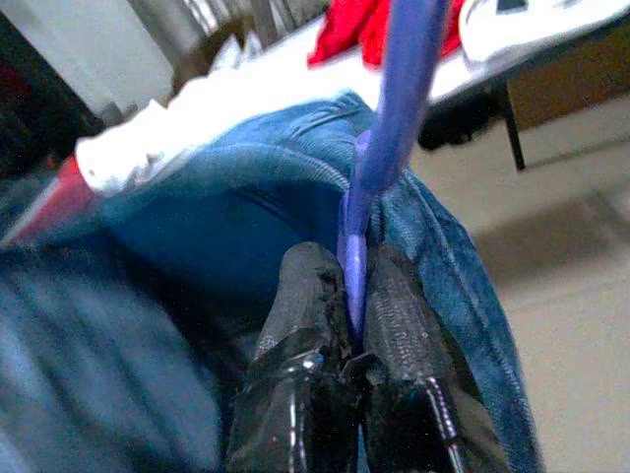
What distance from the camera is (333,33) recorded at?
67.6 centimetres

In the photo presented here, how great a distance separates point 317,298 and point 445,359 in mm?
23

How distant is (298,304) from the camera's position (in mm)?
68

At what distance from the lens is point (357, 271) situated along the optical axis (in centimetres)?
7.5

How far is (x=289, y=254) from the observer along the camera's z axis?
85mm

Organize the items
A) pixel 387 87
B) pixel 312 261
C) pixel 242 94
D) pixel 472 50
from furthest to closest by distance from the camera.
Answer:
1. pixel 242 94
2. pixel 472 50
3. pixel 312 261
4. pixel 387 87

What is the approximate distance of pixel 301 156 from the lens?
0.12 meters

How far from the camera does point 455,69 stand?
0.47 metres

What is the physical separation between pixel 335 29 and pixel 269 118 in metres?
0.60

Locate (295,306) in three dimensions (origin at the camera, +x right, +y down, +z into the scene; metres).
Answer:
(-0.003, 0.012, 0.068)

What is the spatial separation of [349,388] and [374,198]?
1.30 inches

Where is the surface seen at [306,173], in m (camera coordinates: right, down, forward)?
(-0.003, -0.018, 0.121)

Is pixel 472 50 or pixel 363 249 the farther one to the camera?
pixel 472 50

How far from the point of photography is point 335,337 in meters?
0.06

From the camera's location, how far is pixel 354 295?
0.07 metres

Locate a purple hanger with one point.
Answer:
[379,148]

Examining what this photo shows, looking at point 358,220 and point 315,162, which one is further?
point 315,162

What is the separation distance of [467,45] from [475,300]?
1.403ft
